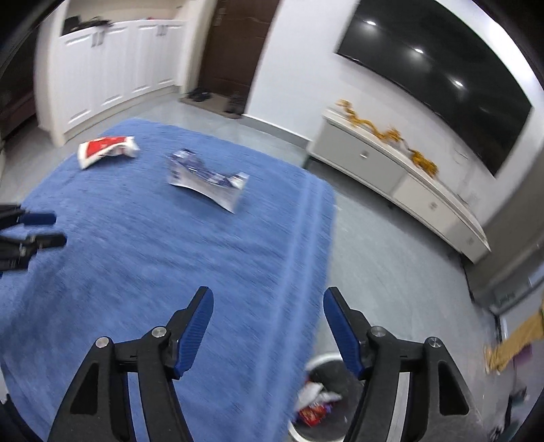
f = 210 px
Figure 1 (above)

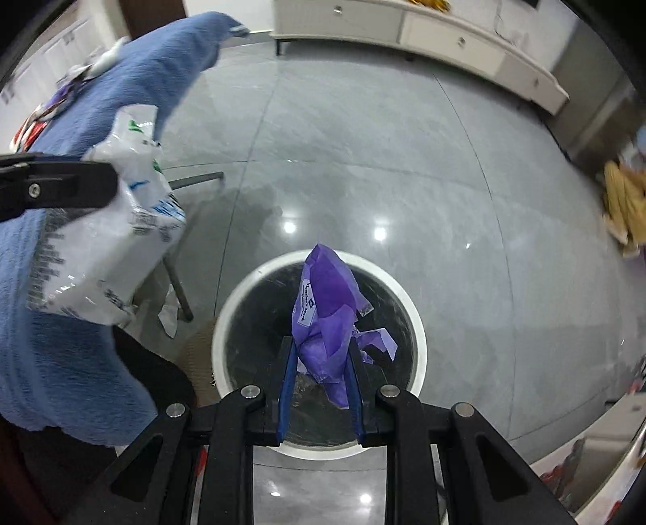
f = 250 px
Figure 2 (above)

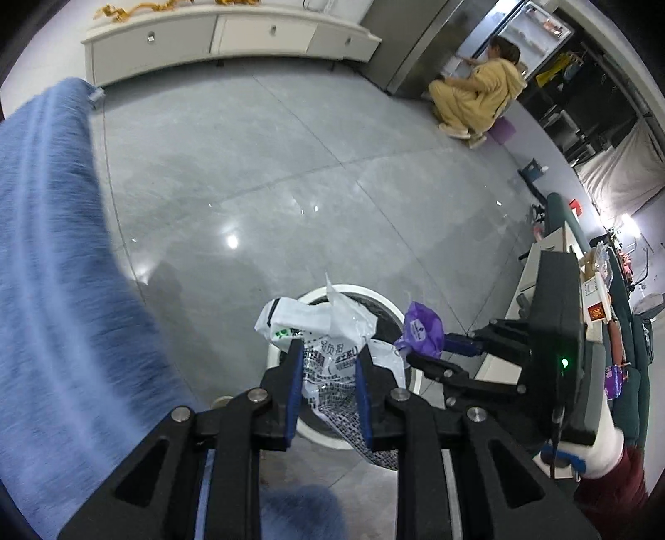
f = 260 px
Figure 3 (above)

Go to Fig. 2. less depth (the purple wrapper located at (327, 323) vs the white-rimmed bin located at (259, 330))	the purple wrapper
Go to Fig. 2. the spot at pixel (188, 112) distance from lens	28.0 inches
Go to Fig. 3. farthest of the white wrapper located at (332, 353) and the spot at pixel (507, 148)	the spot at pixel (507, 148)
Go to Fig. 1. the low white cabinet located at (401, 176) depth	42.5 inches
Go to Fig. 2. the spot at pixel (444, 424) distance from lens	2.4 inches
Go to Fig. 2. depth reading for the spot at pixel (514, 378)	19.5 inches
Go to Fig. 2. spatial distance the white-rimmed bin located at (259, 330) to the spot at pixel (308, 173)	18.4 inches
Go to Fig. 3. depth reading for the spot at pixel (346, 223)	30.6 inches
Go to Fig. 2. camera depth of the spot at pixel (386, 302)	11.7 inches
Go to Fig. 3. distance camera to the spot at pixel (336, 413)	4.1 inches
